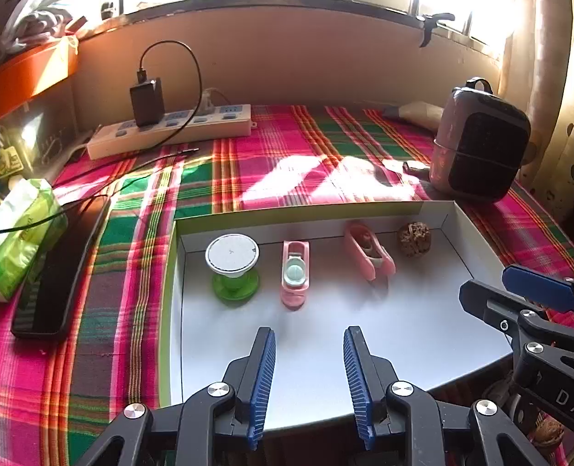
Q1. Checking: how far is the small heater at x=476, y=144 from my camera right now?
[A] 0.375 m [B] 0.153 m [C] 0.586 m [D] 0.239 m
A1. D

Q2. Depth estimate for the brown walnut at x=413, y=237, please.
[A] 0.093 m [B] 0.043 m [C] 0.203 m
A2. C

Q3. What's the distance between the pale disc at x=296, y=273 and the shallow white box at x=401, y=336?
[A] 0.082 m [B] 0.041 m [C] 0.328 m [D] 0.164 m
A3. A

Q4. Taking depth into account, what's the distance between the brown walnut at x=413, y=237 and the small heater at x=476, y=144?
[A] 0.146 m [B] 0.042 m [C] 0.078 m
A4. A

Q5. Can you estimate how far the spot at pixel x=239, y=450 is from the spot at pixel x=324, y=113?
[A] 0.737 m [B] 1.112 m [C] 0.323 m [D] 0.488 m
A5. D

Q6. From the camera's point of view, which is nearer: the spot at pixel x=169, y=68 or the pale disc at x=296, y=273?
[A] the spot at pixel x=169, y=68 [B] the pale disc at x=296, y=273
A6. B

